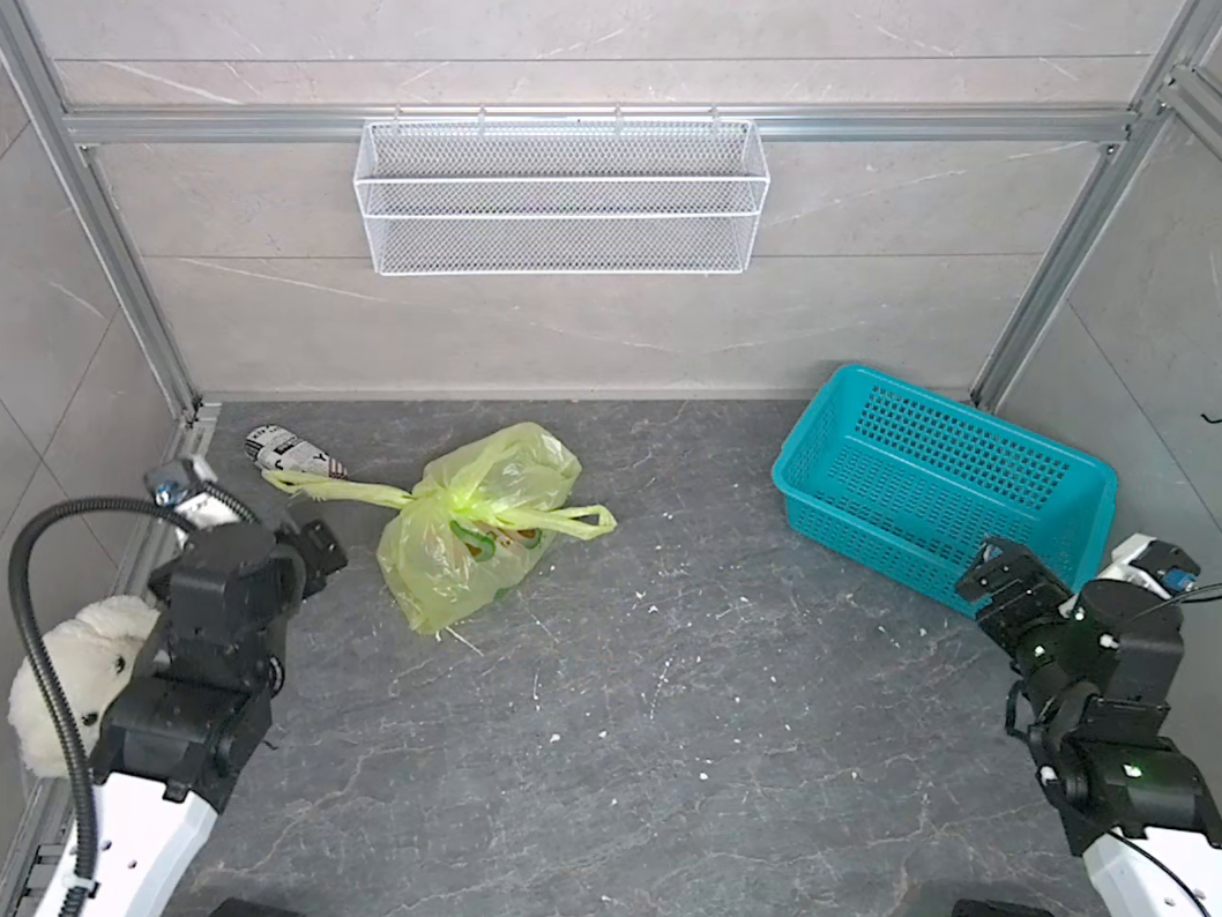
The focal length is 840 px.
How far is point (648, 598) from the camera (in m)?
1.018
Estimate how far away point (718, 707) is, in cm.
93.3
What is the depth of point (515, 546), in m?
0.976
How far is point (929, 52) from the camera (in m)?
0.890
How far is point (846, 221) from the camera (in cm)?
104.8
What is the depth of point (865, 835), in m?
0.847
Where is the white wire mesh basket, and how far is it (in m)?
(660, 206), 0.901 m
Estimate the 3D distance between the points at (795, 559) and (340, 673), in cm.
56.9
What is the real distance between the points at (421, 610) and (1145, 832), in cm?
70.7
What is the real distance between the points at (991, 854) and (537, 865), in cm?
45.2
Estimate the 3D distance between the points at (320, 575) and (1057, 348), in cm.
103.9
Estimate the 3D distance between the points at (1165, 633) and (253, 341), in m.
1.073
